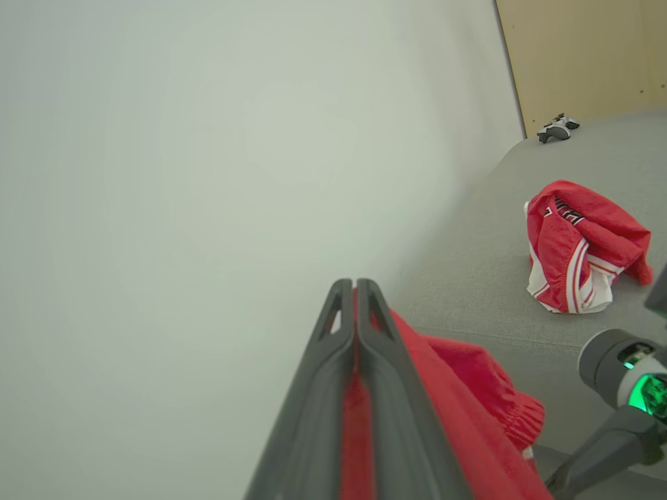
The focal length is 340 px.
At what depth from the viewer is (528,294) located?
0.558 meters

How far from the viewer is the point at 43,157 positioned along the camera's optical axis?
57.3 centimetres

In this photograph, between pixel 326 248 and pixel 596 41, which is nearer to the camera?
pixel 326 248

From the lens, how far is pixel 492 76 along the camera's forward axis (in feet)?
5.297

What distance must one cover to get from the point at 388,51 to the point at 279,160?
59.2cm

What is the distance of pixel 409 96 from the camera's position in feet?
3.904

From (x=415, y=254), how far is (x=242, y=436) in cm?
79.2

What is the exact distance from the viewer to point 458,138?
4.623ft

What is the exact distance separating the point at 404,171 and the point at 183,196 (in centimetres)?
74.4

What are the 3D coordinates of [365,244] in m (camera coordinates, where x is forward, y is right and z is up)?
(1.062, 0.105, 0.020)

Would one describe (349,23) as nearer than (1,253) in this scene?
No

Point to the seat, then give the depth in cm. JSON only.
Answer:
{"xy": [611, 160], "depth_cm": 89.3}

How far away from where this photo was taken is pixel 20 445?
54.7cm

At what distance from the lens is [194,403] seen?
726mm

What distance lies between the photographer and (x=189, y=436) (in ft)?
2.353

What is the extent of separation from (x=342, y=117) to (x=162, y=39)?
47.4 centimetres

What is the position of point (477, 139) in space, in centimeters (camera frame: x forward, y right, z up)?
(152.6, 67.2, 51.8)

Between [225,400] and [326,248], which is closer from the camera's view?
[225,400]
